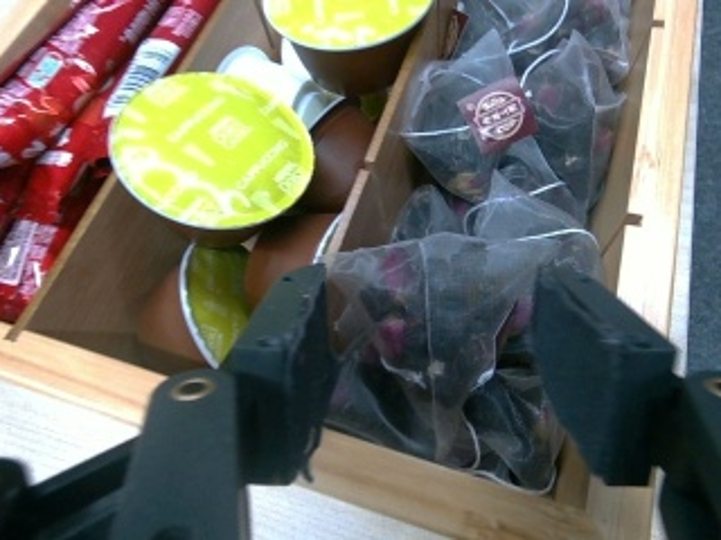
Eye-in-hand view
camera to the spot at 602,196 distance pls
From the lens, the spot at 602,196 is about 14.8 centimeters away.
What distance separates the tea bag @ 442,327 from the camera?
From where the picture was taken, the tea bag @ 442,327 is about 11.3 centimeters away.
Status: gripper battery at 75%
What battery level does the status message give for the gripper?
The gripper battery is at 75%.
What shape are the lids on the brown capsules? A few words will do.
Round, like flat discs
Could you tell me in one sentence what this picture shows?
A dark two-fingered gripper reaches over a divided wooden box holding red packets, brown capsules with yellow-green lids, and sheer tea bags.
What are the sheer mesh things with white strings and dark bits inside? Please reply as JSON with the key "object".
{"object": "tea bags"}
